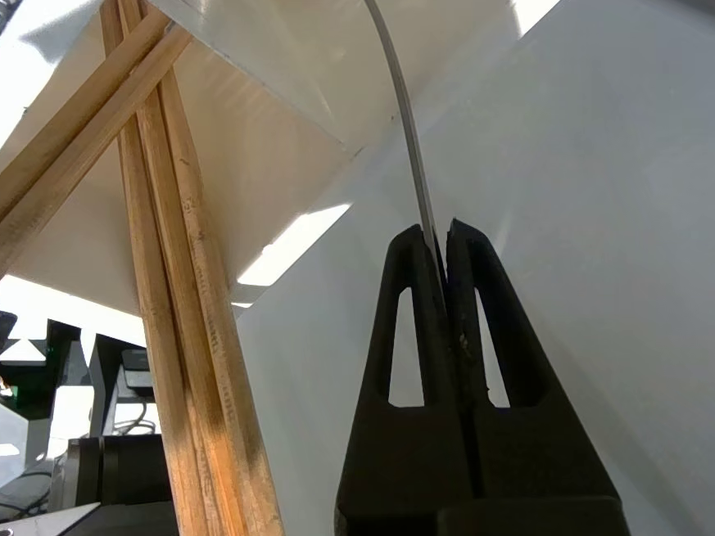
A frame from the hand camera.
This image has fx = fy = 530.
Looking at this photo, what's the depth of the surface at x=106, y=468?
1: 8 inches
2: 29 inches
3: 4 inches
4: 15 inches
4
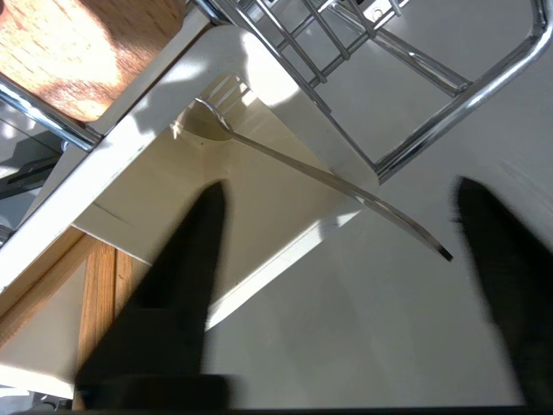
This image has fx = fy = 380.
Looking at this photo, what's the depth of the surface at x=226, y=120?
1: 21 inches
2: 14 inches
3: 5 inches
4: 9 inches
4
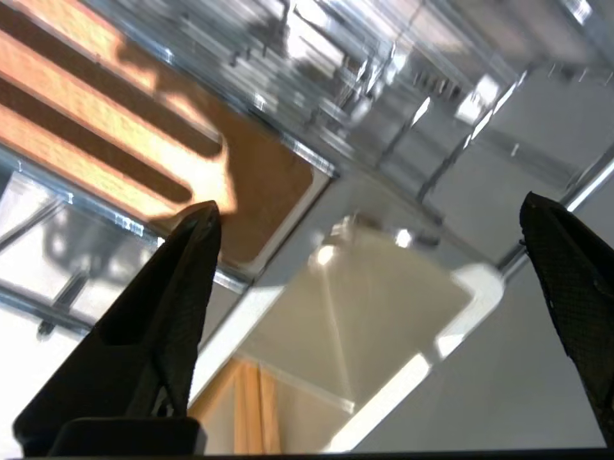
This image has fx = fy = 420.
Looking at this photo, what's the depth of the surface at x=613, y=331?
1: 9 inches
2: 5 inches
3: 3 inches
3
